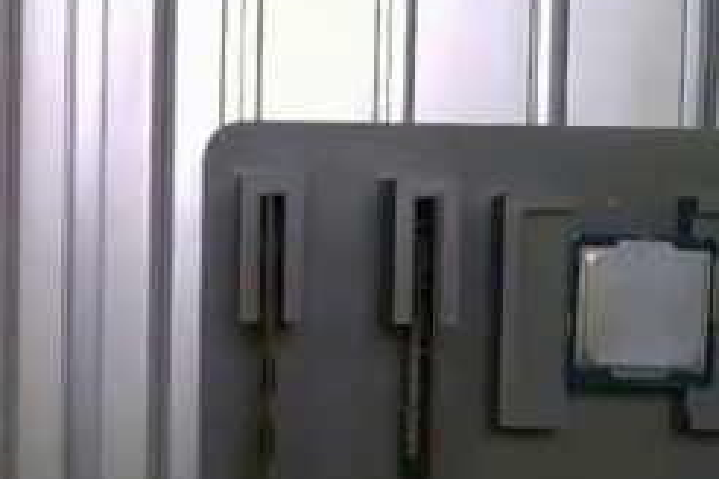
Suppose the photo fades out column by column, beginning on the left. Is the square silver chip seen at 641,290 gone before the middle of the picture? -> no
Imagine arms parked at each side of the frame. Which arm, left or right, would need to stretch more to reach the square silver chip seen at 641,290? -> left
